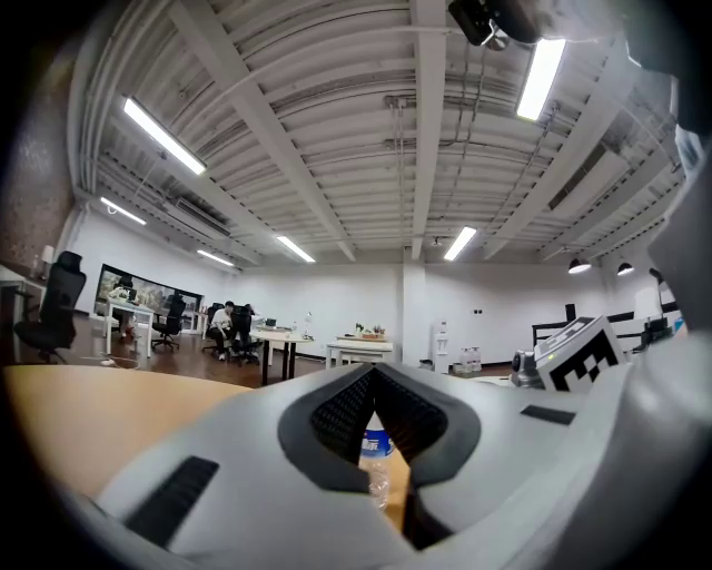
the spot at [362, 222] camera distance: 2973 millimetres
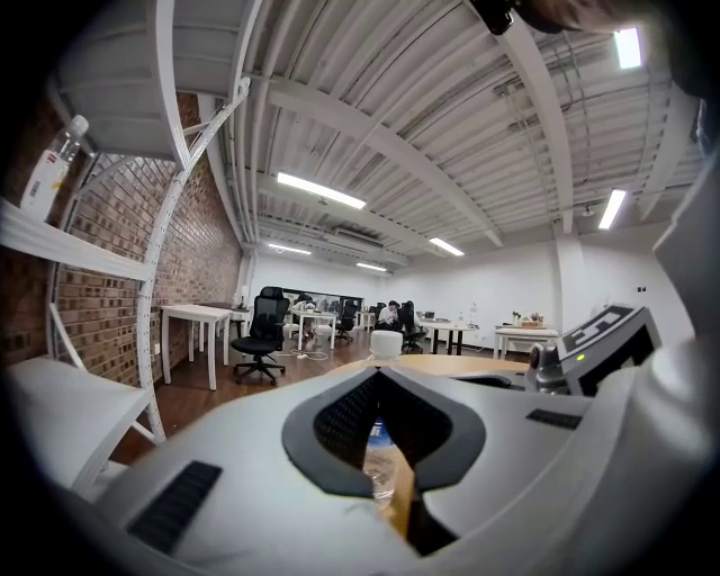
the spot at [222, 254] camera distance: 2422 millimetres
